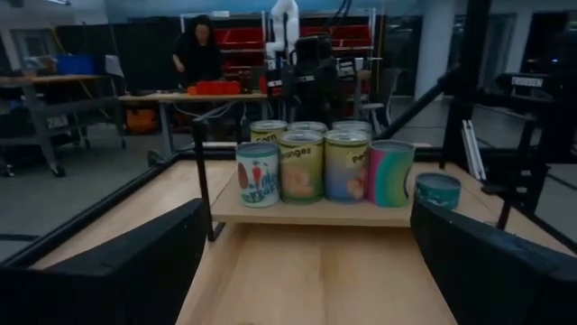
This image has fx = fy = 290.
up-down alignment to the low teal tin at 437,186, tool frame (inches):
5 down
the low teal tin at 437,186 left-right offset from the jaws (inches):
8 right
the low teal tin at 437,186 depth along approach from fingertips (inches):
11
